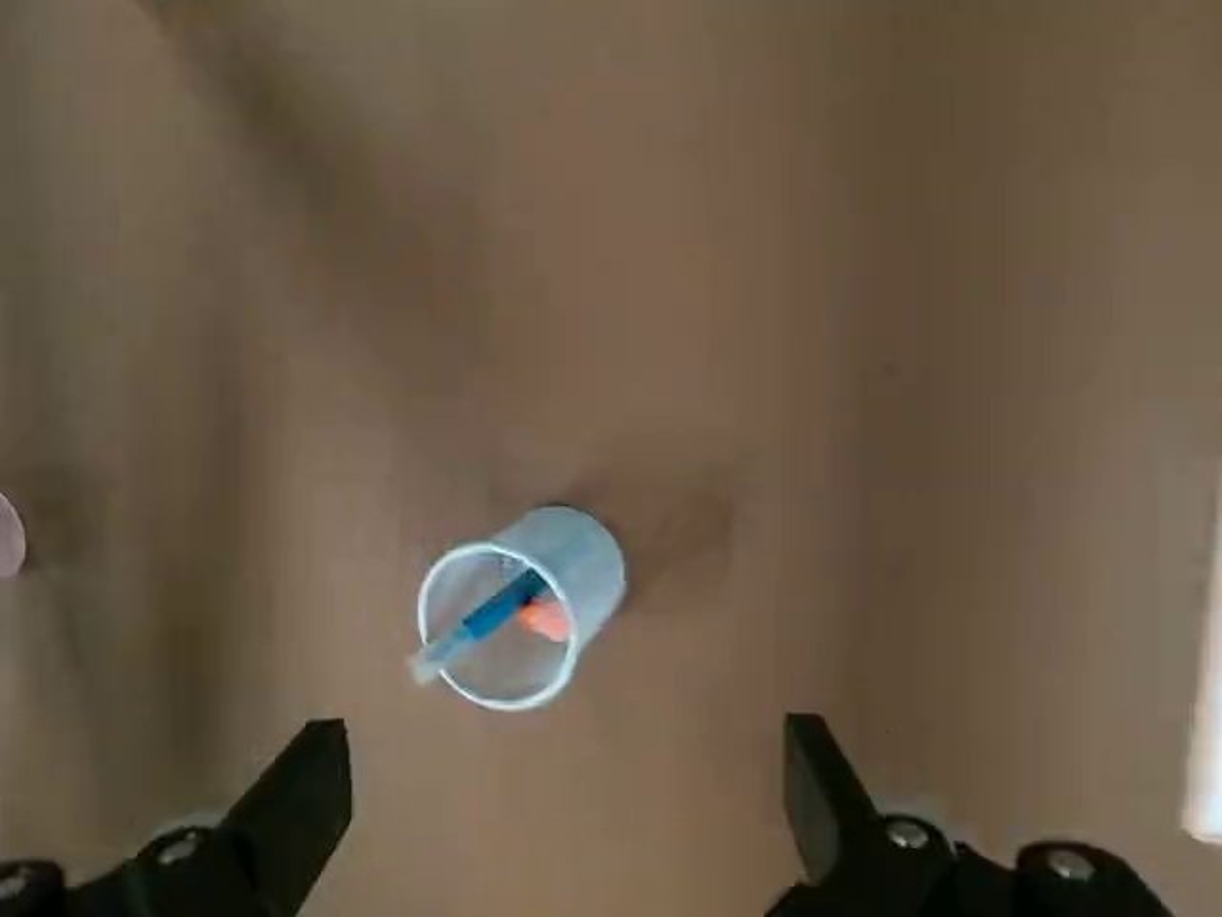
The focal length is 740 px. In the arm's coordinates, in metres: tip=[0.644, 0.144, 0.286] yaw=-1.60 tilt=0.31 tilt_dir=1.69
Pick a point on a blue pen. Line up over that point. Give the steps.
Blue pen: at (482, 619)
Where the gripper would land: (748, 478)
Offset right in the image: about -0.128 m
Offset up in the image: about -0.067 m
Image right, in the arm's axes = (cos(yaw), sin(yaw)) = (cos(-1.60), sin(-1.60)) = (-0.029, -1.000)
Image up, in the arm's axes = (-sin(yaw), cos(yaw)) = (1.000, -0.029)
Move = offset right * image right + offset up * image up = -0.128 * (-0.029, -1.000) + (-0.067) * (1.000, -0.029) = (-0.063, 0.130) m
Target = tip + move = (0.644, 0.144) + (-0.063, 0.130) = (0.581, 0.274) m
Length of the move = sqrt((-0.063)^2 + 0.130^2) = 0.144 m
Already lined up (within 0.02 m)? 0.144 >= 0.02, so no
